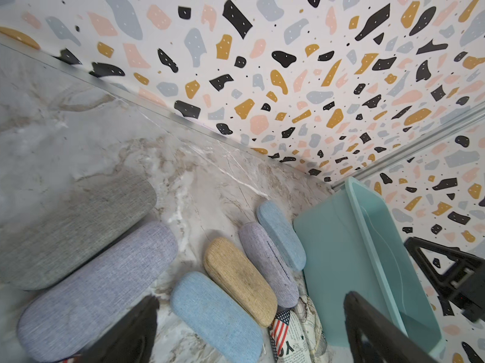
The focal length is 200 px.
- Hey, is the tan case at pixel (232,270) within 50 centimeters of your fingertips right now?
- yes
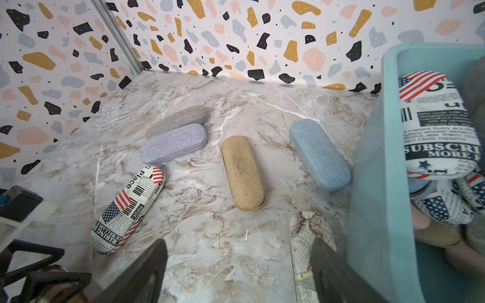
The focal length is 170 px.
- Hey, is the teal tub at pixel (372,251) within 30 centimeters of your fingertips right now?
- yes
